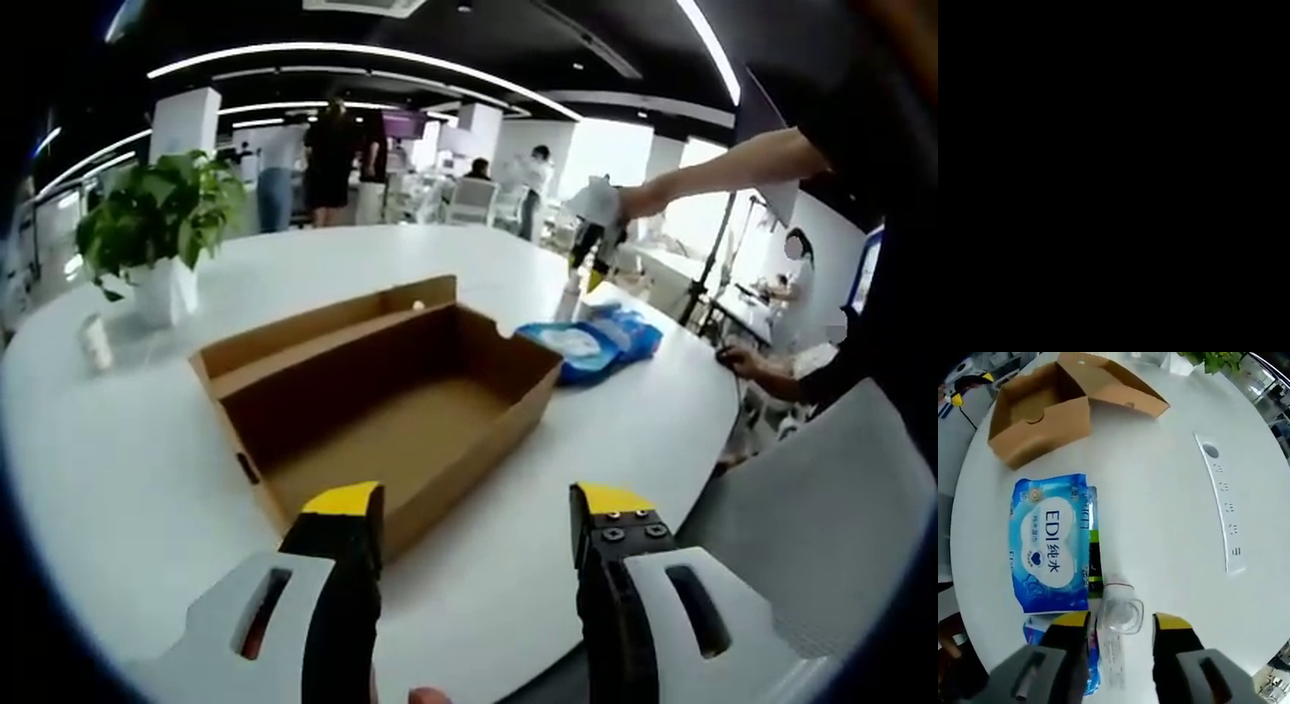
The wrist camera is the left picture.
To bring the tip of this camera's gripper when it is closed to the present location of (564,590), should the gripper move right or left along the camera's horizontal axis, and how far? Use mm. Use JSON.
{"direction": "right", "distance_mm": 71}

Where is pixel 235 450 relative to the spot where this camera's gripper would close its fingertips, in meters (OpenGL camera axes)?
(-0.155, -0.014, -0.022)

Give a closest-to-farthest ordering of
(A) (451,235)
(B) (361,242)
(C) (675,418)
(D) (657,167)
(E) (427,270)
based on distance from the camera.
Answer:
(C) (675,418)
(E) (427,270)
(B) (361,242)
(A) (451,235)
(D) (657,167)

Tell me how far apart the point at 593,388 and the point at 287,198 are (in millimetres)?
3029

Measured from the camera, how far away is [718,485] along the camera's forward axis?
0.295 meters

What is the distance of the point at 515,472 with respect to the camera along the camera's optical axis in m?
0.288

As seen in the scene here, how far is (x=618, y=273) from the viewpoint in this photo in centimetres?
353.3

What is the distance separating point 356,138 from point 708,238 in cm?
469.9

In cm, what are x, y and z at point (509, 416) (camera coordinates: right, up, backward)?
(2.3, -5.1, -23.6)

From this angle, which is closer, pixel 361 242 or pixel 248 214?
pixel 361 242

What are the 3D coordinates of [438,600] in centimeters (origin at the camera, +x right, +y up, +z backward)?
(-3.0, -18.3, -17.1)

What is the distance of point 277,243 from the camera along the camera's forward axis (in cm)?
73.6

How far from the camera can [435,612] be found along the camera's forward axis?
16.2cm

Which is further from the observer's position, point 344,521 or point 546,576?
point 546,576

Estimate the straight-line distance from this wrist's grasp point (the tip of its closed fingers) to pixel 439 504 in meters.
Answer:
0.116

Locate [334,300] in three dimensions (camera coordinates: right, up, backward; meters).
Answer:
(-0.257, 0.086, -0.505)

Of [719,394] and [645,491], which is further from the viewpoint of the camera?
[719,394]

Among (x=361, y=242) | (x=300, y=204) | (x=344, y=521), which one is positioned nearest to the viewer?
(x=344, y=521)

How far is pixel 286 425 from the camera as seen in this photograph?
0.241 meters

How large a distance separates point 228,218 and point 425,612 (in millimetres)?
631

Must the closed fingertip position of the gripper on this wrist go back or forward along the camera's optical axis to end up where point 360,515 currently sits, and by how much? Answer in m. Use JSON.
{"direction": "back", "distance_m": 0.044}

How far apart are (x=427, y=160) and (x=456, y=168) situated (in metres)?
0.461

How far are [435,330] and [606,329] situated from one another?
12.49 inches

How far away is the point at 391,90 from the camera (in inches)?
178.69

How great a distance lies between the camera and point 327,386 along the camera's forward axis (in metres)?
0.268

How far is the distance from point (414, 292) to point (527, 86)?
5.860m

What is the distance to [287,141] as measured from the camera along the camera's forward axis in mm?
1728
